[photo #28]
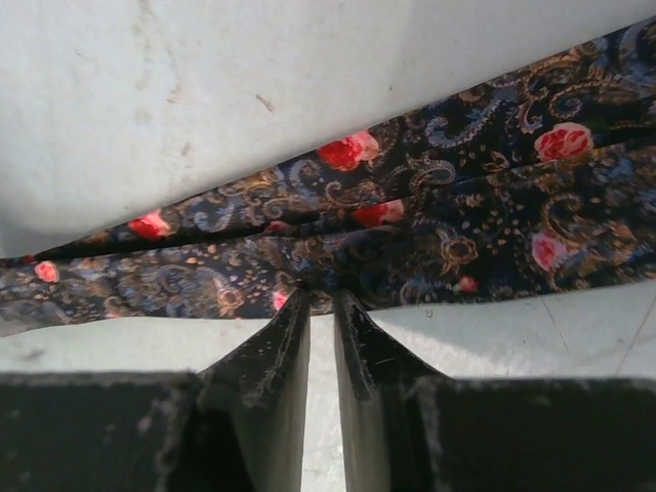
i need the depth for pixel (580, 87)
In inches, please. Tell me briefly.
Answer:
Somewhere near 4.0 in.
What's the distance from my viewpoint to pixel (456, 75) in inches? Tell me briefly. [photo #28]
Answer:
4.5 in, roughly.
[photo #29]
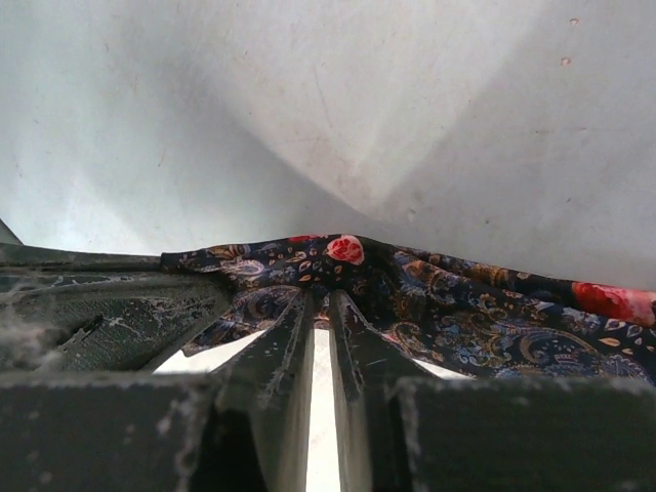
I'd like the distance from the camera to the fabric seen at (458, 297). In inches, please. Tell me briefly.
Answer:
4.9 in, roughly.
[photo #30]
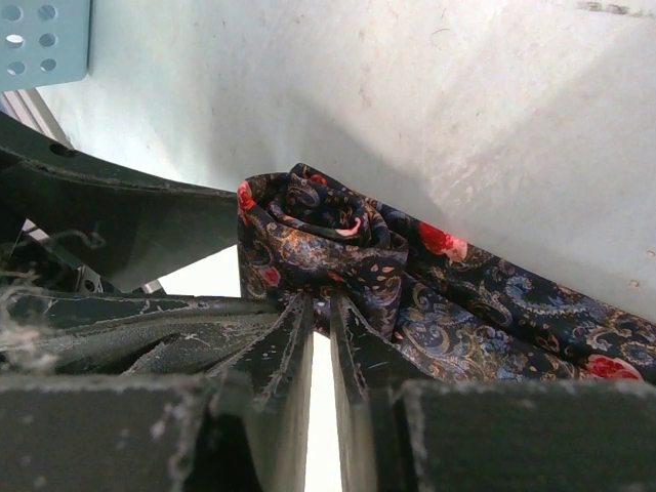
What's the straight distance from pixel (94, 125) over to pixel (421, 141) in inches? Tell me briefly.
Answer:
9.2 in
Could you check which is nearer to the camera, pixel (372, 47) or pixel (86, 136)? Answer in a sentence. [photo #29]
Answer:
The closer one is pixel (372, 47).
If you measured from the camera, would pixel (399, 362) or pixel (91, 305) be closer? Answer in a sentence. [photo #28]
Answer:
Pixel (399, 362) is nearer the lens.
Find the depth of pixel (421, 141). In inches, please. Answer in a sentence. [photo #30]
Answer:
The depth is 5.1 in.
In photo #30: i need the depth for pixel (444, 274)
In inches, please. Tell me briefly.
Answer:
Around 5.3 in.
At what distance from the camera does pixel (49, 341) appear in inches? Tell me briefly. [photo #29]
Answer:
4.4 in or so.
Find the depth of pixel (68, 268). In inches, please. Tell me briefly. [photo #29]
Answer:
Close to 4.6 in.
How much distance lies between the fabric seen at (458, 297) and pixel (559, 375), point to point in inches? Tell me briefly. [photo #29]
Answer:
About 1.3 in, straight-line.
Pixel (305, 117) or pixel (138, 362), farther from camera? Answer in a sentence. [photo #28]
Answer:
Pixel (138, 362) sits farther back.
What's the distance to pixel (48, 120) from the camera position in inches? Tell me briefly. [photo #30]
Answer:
13.0 in.
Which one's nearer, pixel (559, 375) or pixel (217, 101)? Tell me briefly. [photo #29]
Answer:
Pixel (559, 375), I think.
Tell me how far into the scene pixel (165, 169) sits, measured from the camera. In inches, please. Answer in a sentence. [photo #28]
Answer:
I'd say 6.4 in.
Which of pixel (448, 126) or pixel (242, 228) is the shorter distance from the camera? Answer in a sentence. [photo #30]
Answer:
Pixel (448, 126) sits closer.
